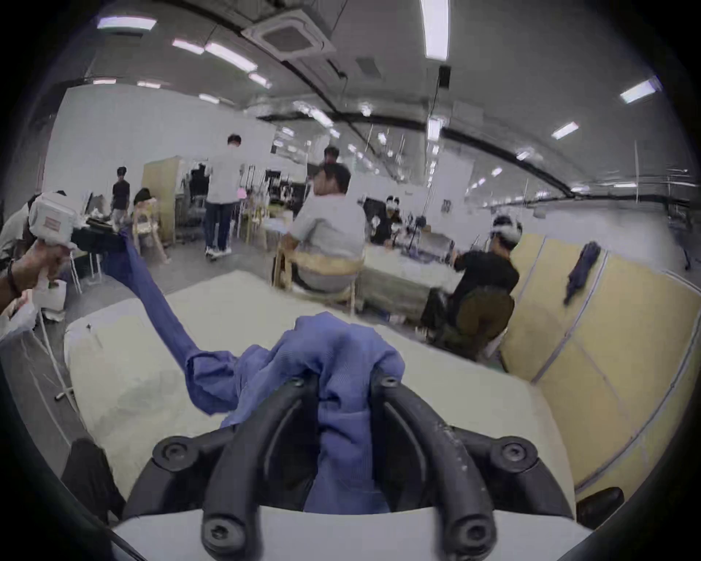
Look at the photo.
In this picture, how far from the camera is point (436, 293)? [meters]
It's 1.639 m away.
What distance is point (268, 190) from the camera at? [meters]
About 4.800 m from the camera.
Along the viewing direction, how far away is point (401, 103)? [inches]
Maybe 175.4 in.
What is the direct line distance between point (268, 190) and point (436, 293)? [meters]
I'd say 4.925 m.
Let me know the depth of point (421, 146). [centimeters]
I'd say 608.5 cm.
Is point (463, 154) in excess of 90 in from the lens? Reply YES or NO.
YES
